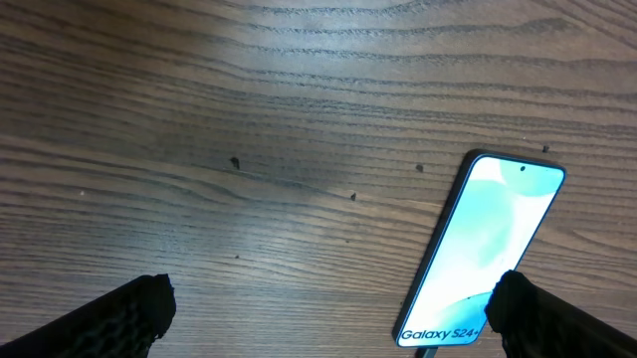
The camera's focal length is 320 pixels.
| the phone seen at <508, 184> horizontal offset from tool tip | 11.8 cm to the right |
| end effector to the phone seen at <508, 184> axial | 10.8 cm |
